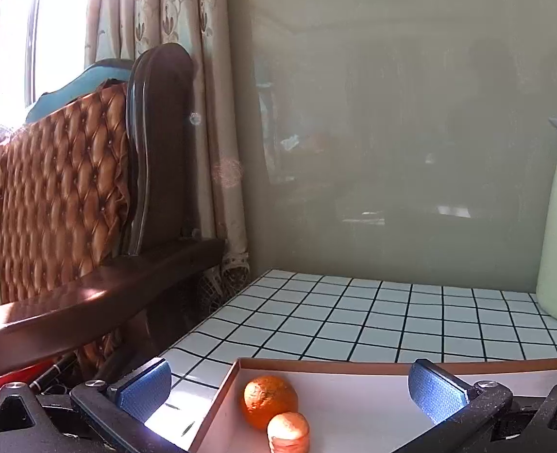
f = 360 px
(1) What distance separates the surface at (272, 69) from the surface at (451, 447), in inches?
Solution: 24.4 inches
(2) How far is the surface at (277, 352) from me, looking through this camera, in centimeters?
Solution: 36.4 centimeters
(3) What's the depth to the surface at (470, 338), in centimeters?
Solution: 35.6 centimeters
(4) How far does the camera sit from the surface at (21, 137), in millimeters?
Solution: 666 millimeters
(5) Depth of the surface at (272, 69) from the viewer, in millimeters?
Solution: 590 millimeters
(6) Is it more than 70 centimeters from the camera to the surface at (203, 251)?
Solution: no
